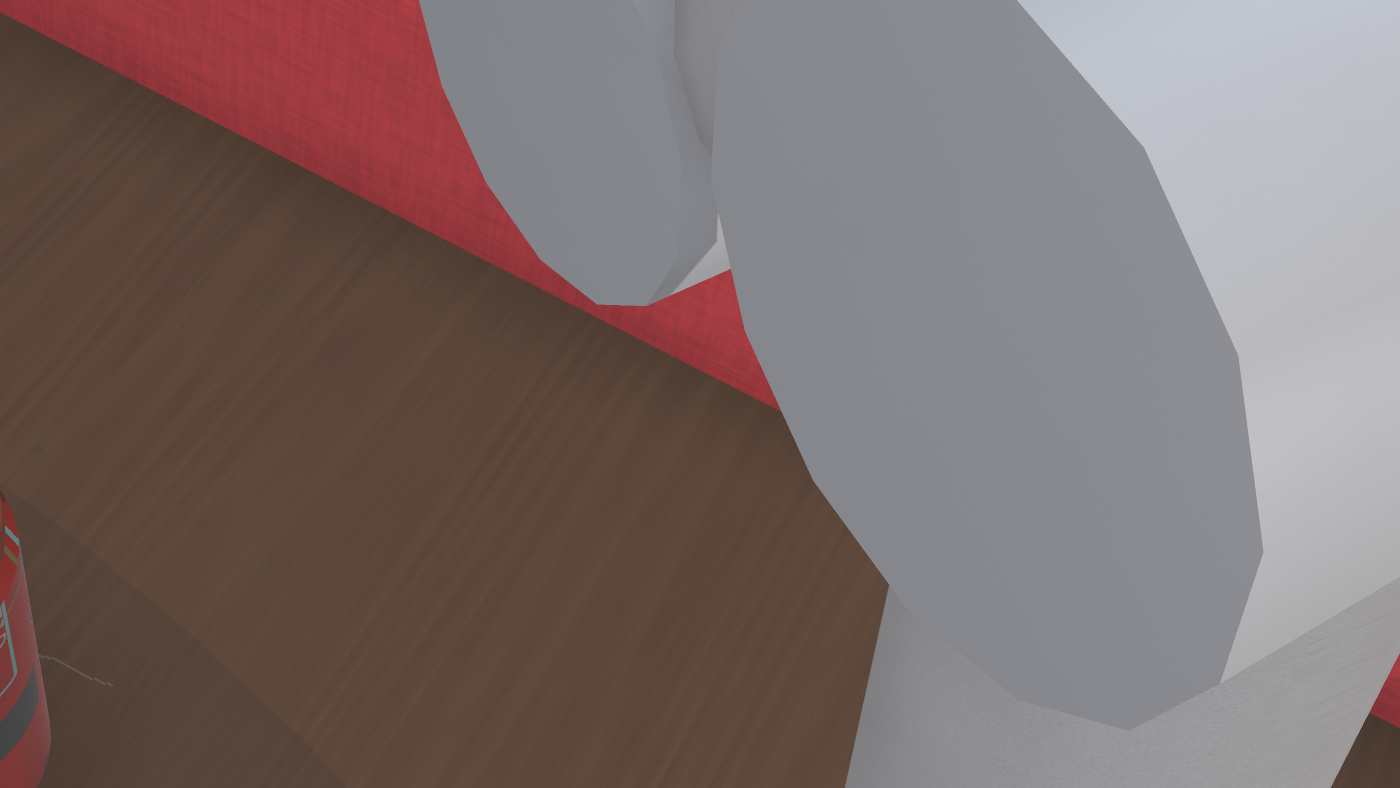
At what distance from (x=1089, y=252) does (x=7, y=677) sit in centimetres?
49.2

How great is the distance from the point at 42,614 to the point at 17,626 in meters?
0.121

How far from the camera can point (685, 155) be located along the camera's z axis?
16.20 inches

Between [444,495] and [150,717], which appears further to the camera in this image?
[444,495]

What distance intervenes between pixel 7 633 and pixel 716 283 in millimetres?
286

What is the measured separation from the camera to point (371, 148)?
0.861 meters

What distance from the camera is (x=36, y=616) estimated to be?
0.771m

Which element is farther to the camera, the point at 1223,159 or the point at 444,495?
the point at 444,495

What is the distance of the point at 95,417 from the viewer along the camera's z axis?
816 millimetres

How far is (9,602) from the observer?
2.093ft

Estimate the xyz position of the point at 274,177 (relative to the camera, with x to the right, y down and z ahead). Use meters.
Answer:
(-0.162, -0.082, 0.885)

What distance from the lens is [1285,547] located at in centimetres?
23.9

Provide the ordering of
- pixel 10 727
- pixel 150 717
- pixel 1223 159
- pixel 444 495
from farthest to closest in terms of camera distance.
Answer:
pixel 444 495, pixel 150 717, pixel 10 727, pixel 1223 159

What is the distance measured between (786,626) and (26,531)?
0.261m

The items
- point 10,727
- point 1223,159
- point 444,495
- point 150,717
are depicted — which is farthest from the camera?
point 444,495

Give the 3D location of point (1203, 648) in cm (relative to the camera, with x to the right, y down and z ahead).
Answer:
(5.4, 2.8, 25.2)

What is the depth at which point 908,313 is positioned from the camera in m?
0.277

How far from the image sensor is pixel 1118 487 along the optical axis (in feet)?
0.833

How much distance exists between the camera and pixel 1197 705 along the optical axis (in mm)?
315

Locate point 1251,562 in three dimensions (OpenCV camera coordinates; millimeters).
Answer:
(56, 17, 239)

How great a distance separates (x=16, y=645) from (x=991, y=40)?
0.485 meters

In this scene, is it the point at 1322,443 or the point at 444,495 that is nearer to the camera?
the point at 1322,443

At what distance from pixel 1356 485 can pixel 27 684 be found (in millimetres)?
521
